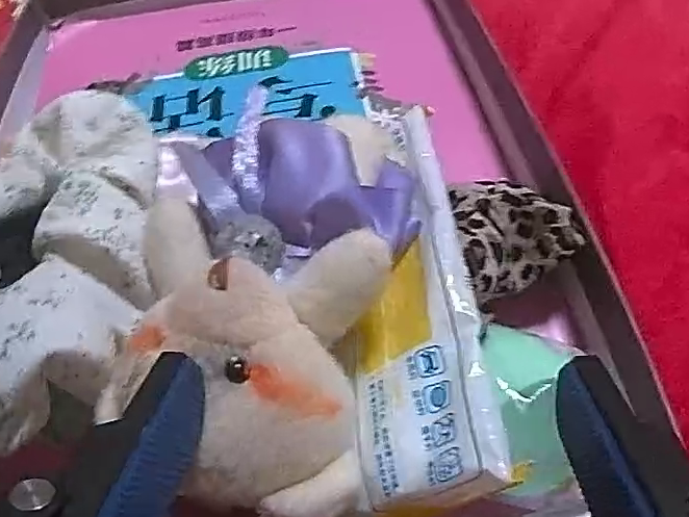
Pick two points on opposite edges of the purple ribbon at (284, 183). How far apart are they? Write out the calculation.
Physical size: about 5.9 cm
Endpoints: (184, 171), (415, 199)
Size in pixels = sqrt((415 - 184)^2 + (199 - 171)^2) = 233 px
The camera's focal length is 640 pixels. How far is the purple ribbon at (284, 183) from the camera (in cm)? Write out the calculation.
Distance from the camera = focal length * physical size / size in pixels = 640 * 5.9 / 233 = 16.2 cm
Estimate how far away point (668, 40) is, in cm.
29.8
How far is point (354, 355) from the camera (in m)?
0.15
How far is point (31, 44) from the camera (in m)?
0.30
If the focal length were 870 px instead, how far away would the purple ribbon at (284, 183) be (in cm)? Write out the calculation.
Distance from the camera = focal length * physical size / size in pixels = 870 * 5.9 / 233 = 22.0 cm
